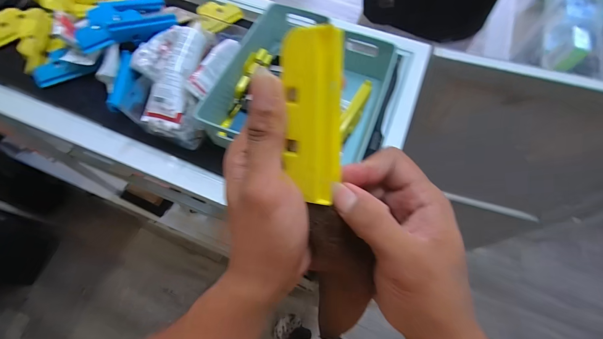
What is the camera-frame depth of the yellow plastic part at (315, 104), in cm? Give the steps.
Opposite edges: (313, 25), (313, 203)
Real size across the view ~ 10.4 cm
Apparent size = 203 - 25 = 178 px
Focal length ~ 280 px
Depth = focal length * real size / apparent size = 280 * 10.4 / 178 = 16.4 cm
